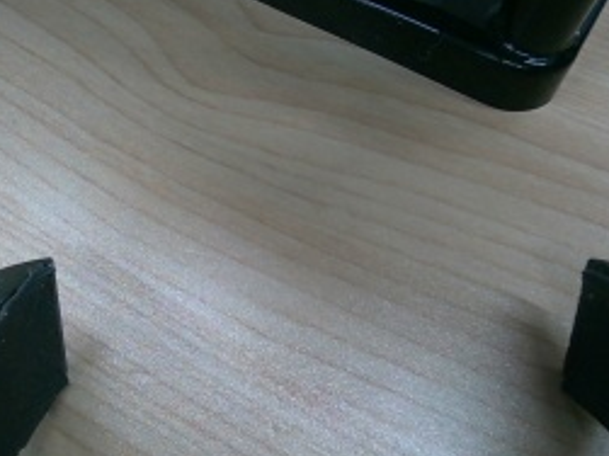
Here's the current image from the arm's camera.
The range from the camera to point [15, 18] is 13.5 centimetres.
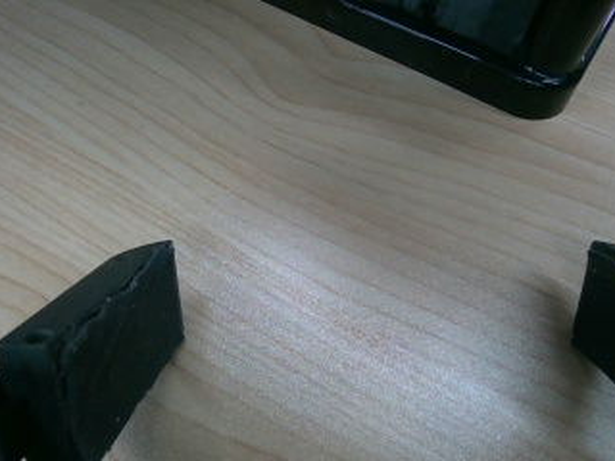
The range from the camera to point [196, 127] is 12.8 centimetres.
